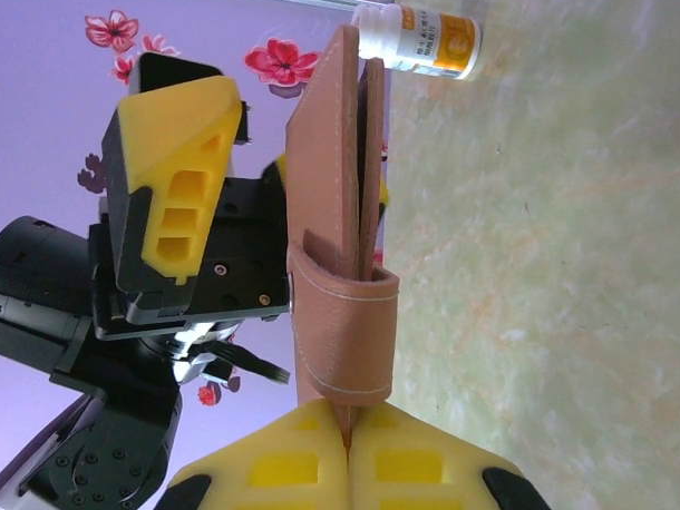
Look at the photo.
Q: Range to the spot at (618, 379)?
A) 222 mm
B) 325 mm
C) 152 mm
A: A) 222 mm
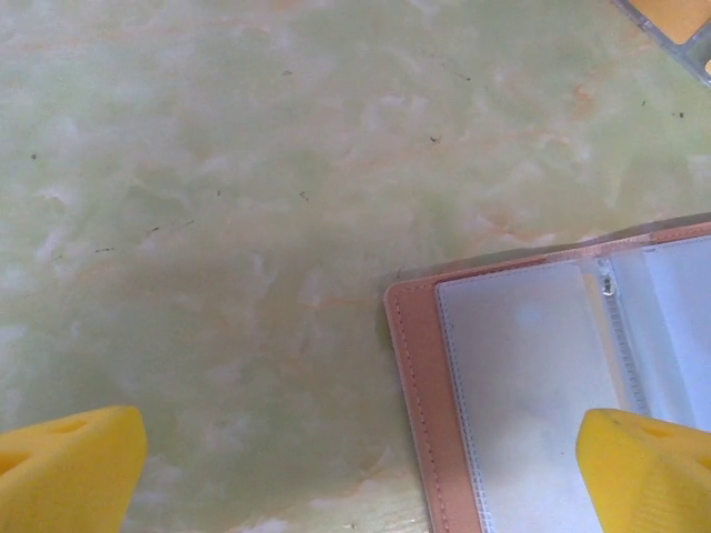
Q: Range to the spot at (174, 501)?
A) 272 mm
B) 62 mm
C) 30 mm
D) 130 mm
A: D) 130 mm
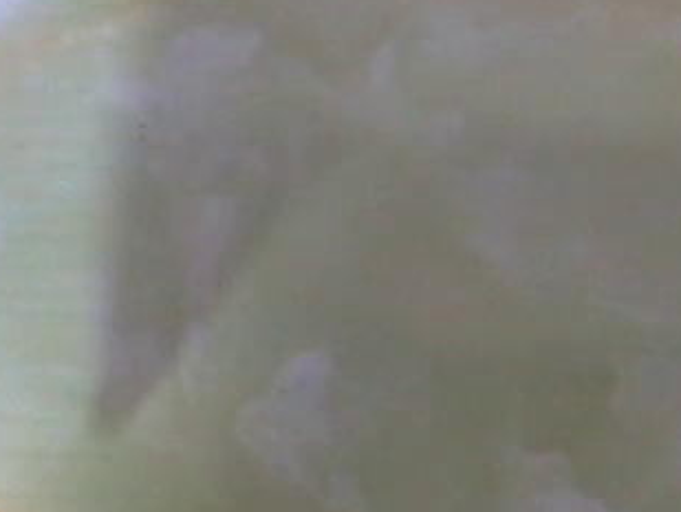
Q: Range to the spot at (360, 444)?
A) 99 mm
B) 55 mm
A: A) 99 mm
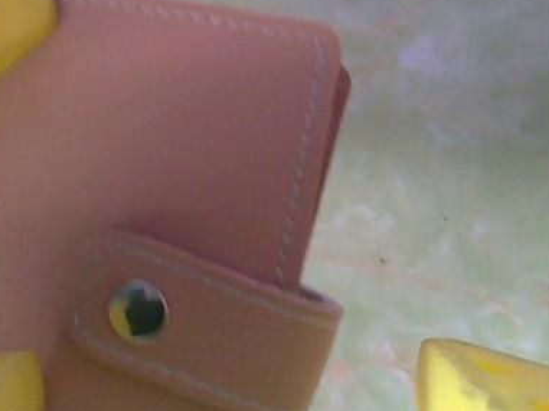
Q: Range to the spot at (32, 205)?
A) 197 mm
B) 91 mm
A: B) 91 mm
